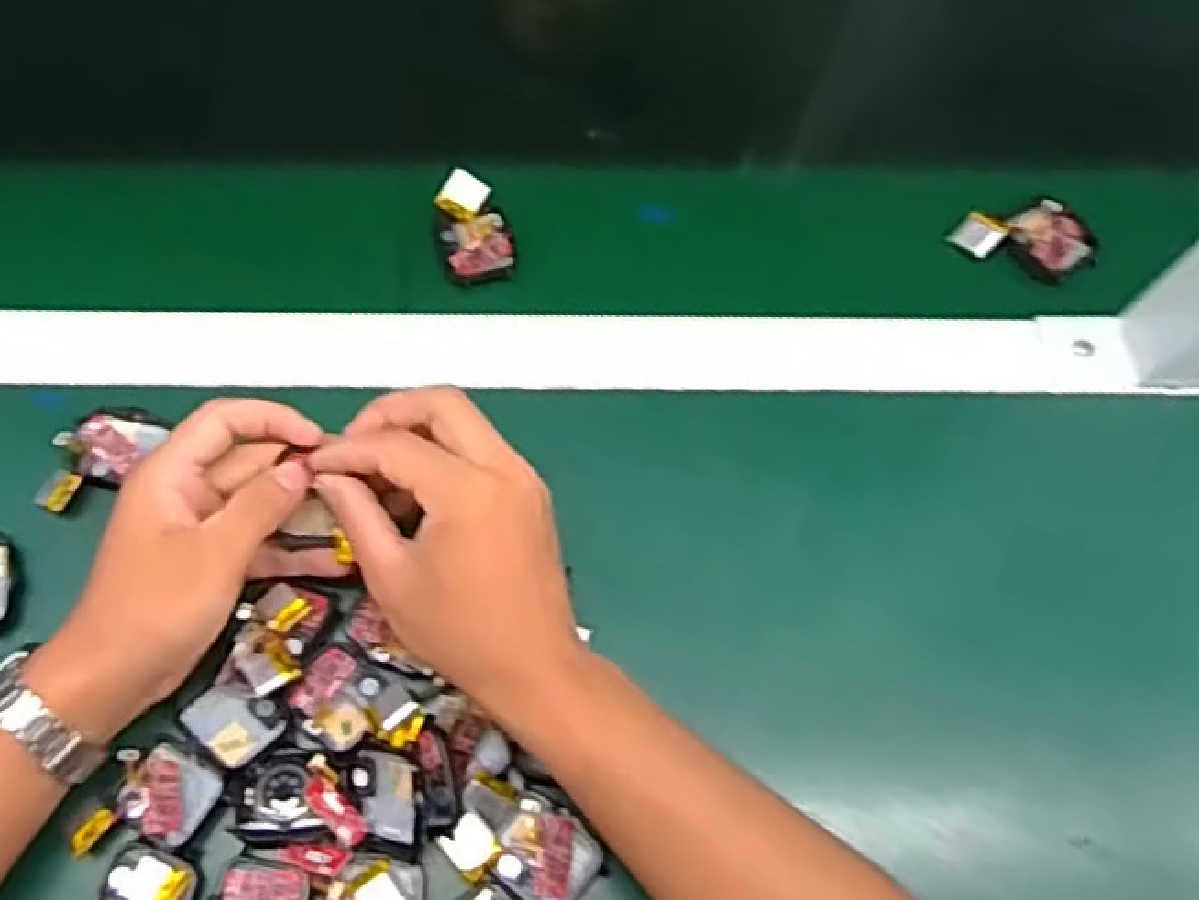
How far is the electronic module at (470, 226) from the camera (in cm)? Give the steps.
Edges: (454, 167), (488, 282)
True size ~ 6.2 cm
Size in the image = sqrt((488 - 454)**2 + (282 - 167)**2) = 120 px
Focal length ~ 1030 px
Depth = focal length * true size / size in the image = 1030 * 6.2 / 120 = 53.2 cm
